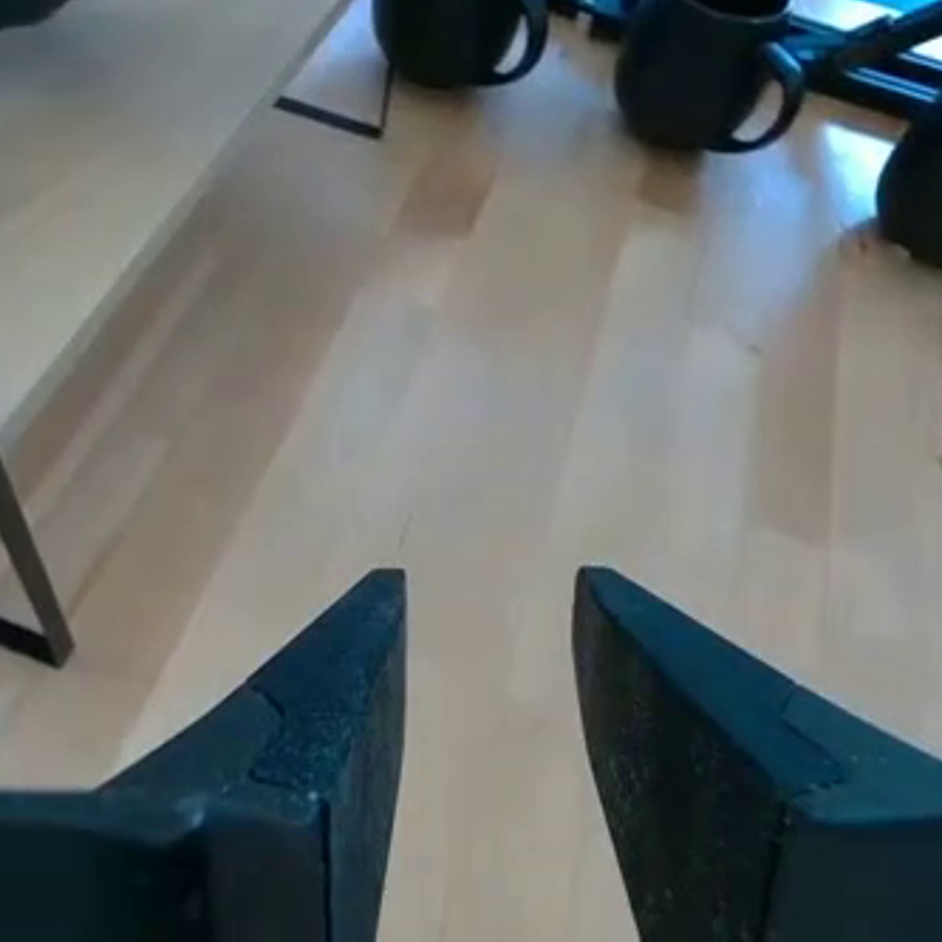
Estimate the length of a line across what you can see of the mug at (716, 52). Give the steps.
Real size ≈ 10.6 cm
Endpoints: (622, 47), (789, 56)
Size in pixels = sqrt((789 - 622)^2 + (56 - 47)^2) = 167 px
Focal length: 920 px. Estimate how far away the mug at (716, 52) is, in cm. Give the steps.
Distance from the camera = focal length * real size / size in pixels = 920 * 10.6 / 167 = 58.4 cm
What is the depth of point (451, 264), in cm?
55.4
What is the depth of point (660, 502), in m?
0.47
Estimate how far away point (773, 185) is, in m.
0.65
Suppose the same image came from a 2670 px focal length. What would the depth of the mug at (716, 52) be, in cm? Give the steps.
Distance from the camera = focal length * real size / size in pixels = 2670 * 10.6 / 167 = 169.5 cm
